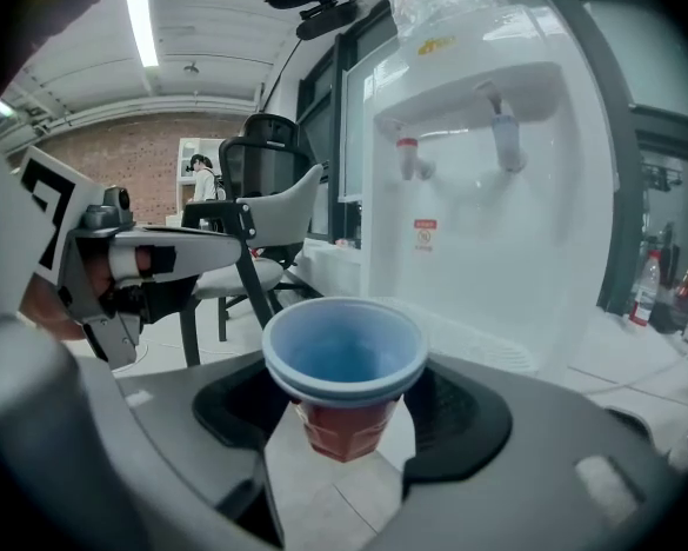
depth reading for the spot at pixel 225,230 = 33.0 centimetres
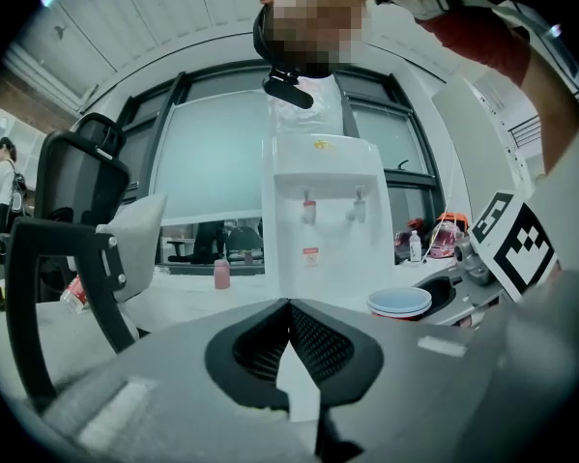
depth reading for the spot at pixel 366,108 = 106.7 centimetres
